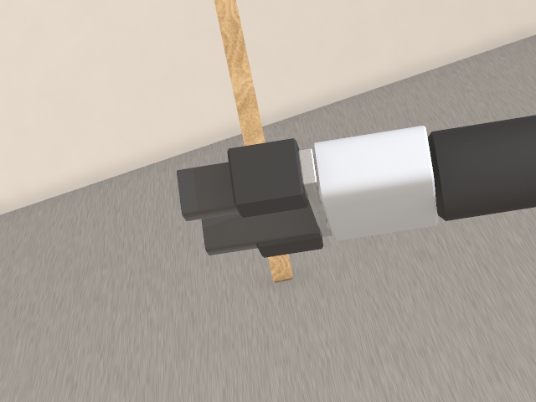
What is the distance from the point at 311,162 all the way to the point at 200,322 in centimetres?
212.4

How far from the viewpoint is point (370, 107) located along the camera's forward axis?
4086 millimetres

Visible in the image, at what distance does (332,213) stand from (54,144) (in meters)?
3.10

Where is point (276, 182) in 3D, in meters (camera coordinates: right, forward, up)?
(0.004, 0.767, 0.008)

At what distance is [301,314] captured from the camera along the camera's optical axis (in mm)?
2817

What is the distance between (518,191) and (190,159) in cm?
317.1

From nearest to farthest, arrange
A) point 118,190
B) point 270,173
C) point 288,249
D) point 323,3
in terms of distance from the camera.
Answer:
point 270,173, point 288,249, point 118,190, point 323,3

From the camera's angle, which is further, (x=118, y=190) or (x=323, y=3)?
(x=323, y=3)

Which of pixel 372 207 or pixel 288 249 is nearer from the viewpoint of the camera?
pixel 372 207

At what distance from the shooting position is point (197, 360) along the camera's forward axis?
8.894 ft

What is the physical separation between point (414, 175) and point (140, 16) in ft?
10.49

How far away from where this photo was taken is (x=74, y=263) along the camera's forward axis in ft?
10.99

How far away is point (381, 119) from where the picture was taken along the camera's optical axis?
3.96 metres

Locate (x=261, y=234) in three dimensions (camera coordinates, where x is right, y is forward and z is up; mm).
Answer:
(-3, 846, -15)

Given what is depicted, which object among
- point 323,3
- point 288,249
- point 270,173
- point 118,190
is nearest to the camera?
point 270,173

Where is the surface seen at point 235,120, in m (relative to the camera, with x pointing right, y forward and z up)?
(-0.072, 4.081, 0.181)

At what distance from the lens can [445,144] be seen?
79.9cm

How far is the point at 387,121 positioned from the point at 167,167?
0.49m

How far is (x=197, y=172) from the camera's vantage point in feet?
2.57

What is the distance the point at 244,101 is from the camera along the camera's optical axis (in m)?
2.91

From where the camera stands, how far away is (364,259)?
3023 mm

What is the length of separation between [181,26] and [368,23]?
0.49m

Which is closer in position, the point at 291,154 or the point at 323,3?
the point at 291,154
